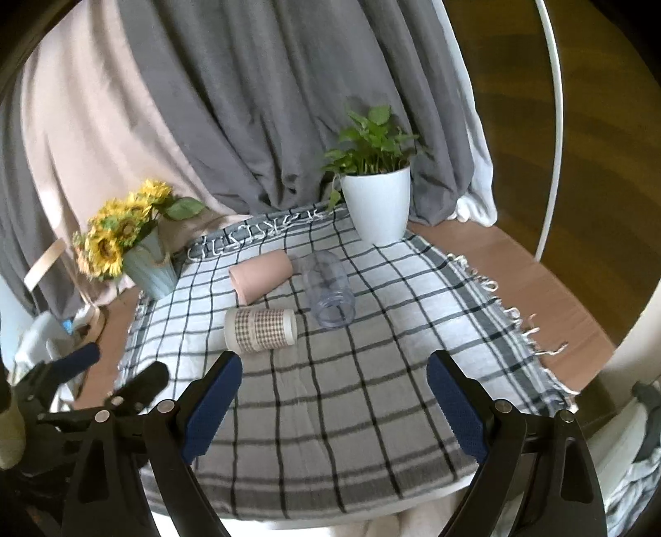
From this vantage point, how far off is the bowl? Bowl not found.
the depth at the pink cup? 0.428 meters.
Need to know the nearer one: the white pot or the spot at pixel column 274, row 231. The white pot.
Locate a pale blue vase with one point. column 151, row 267
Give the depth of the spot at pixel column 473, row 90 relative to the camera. 0.365 meters.
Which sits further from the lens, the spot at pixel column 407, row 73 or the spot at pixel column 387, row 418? The spot at pixel column 407, row 73.
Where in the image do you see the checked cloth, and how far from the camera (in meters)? column 372, row 413, 0.262 meters
